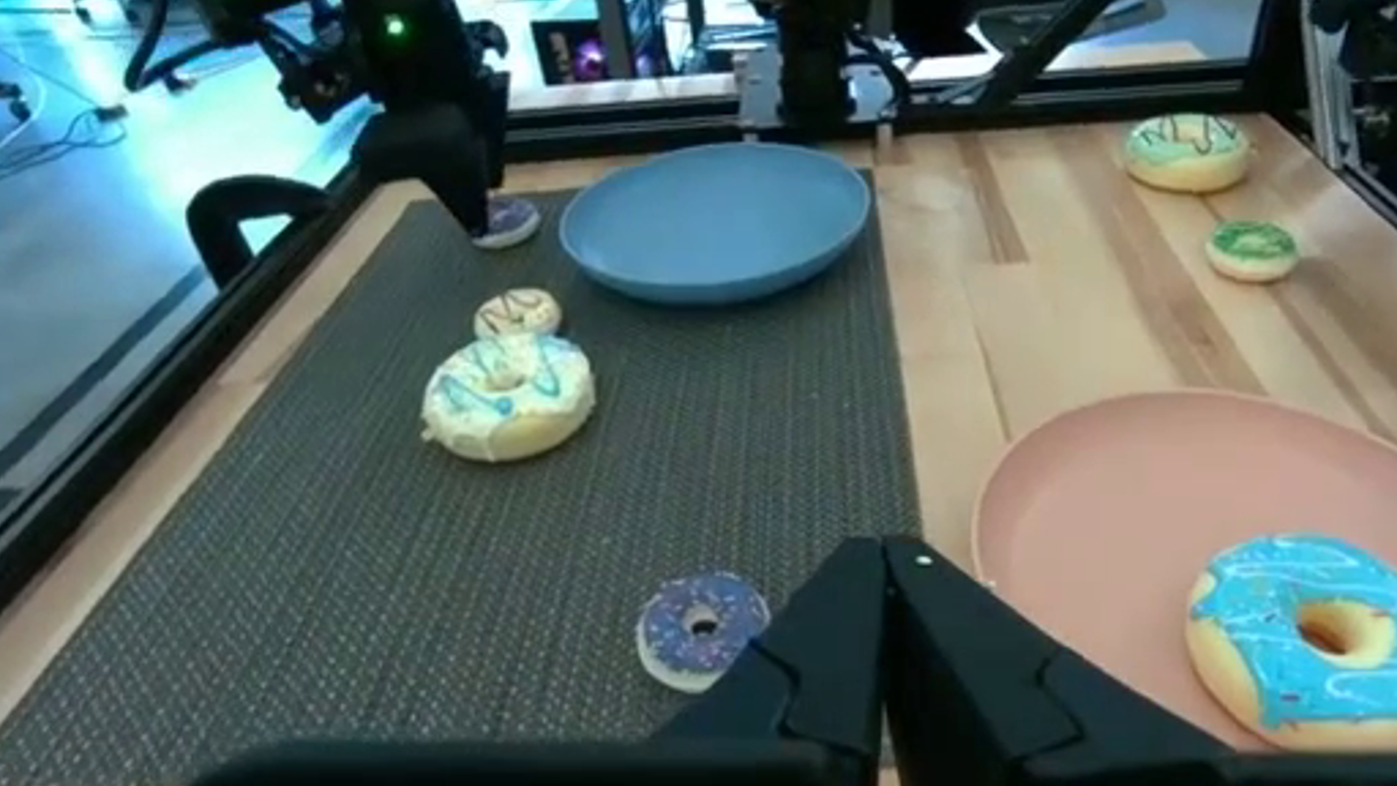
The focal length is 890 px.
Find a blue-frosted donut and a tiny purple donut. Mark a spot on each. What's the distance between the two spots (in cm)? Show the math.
Blue-frosted donut: pixel (1324, 650), depth ≈ 29.6 cm
Tiny purple donut: pixel (705, 612), depth ≈ 33.3 cm
Gap across the image ≈ 21.3 cm
Depth gap = 33.3 − 29.6 = 3.7 cm
Total distance = √(gap across the image² + depth gap²) = √(21.3² + 3.7²) = 21.6 cm
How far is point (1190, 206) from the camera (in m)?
0.603
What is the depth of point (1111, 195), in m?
0.626
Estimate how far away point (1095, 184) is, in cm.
64.0
